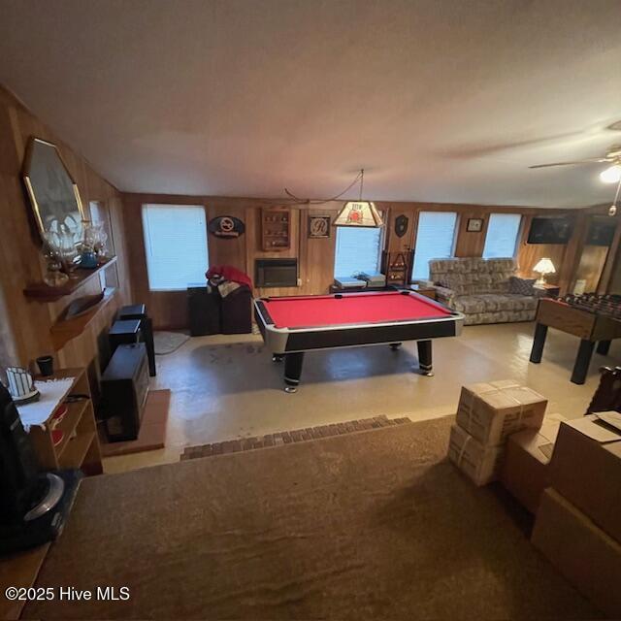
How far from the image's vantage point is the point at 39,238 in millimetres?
1961

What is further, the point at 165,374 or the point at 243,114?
the point at 165,374

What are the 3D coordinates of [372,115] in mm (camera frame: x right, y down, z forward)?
(472, -1489, 2408)

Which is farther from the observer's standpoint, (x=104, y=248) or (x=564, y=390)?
(x=564, y=390)

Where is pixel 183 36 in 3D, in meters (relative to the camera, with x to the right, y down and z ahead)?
(-0.59, -1.28, 1.47)

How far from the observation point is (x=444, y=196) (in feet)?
17.9

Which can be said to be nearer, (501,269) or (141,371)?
(141,371)

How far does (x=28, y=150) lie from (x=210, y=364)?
2.72 metres

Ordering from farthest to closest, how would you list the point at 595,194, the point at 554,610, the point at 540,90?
the point at 595,194, the point at 540,90, the point at 554,610

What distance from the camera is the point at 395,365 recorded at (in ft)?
13.4

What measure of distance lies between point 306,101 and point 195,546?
2676mm

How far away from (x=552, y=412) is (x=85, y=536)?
381 centimetres

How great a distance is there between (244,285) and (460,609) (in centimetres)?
433

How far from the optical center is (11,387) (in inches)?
59.6

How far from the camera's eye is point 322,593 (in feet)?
4.23

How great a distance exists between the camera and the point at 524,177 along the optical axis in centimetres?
443

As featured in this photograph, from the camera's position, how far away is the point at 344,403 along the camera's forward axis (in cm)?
322

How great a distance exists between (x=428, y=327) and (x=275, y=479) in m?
2.28

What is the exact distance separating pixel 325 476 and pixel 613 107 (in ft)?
11.5

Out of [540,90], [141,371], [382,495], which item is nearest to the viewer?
[382,495]

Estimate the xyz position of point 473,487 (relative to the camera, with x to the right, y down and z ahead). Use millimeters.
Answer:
(950, 1029, 1828)

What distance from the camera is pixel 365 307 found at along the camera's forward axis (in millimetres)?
3914

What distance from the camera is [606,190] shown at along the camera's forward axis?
17.4ft
